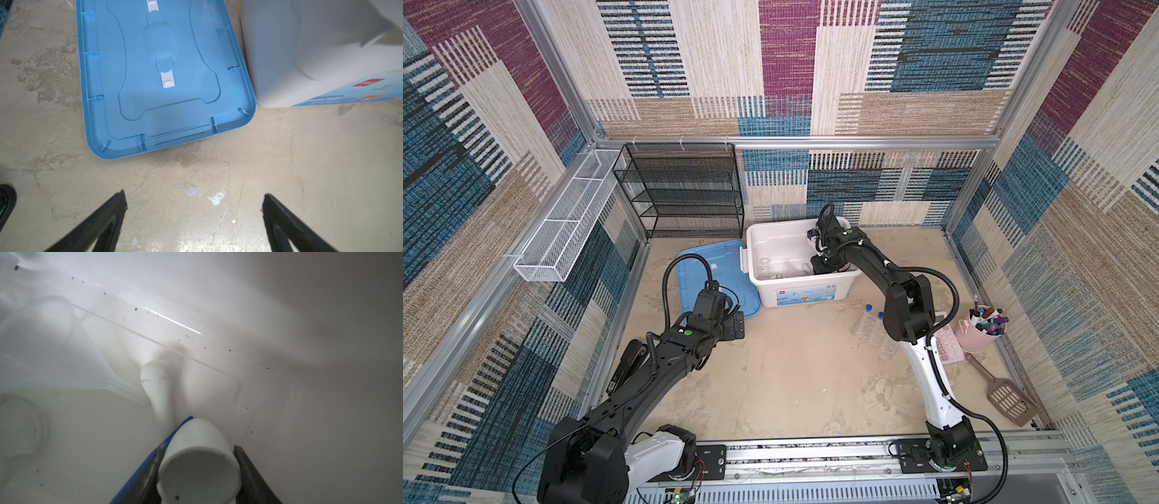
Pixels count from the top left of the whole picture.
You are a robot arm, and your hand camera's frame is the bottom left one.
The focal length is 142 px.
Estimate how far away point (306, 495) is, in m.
0.128
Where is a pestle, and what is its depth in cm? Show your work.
Position in the image: (156, 386)
Edges: (152, 360), (168, 433)
Apparent span = sqrt((168 - 152)**2 + (433 - 360)**2) = 75 px
Actual span ~ 6.1 cm
Depth = focal length * actual span / apparent span = 142 * 6.1 / 75 = 11.5 cm
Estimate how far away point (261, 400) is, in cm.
12.1
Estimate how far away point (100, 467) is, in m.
0.127
